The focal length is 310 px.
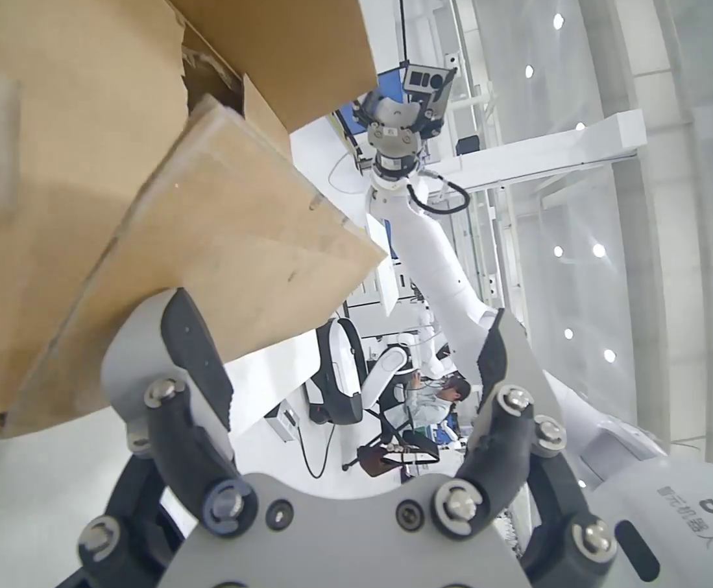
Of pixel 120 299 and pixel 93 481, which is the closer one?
pixel 120 299

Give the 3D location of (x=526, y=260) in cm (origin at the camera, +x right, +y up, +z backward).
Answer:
(325.1, 64.6, -600.5)

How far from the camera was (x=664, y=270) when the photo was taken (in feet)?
13.441

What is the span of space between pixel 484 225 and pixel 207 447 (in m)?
7.437

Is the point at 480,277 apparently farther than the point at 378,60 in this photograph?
Yes

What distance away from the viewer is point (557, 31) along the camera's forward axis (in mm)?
4396

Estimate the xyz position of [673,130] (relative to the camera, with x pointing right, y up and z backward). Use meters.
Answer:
(4.136, 2.134, -3.780)

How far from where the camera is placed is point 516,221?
615.1 cm

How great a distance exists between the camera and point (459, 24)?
5066 millimetres

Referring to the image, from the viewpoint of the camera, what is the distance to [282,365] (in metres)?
0.615

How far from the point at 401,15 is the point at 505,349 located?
11.112 ft

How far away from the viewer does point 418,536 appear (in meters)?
0.055

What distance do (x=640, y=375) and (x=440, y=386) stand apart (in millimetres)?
4563

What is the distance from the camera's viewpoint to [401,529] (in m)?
0.056

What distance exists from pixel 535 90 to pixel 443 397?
5.505m

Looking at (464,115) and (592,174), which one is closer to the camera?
(592,174)

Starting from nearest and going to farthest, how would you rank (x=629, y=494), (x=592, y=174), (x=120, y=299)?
1. (x=120, y=299)
2. (x=629, y=494)
3. (x=592, y=174)

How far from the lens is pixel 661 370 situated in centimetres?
442.9

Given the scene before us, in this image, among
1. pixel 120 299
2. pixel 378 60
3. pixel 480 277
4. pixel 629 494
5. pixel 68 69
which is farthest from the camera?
pixel 480 277

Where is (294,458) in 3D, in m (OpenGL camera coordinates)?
(-0.361, -0.956, -1.762)

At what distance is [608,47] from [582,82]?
0.513 meters

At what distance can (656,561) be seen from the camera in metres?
0.251

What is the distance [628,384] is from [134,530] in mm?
6799
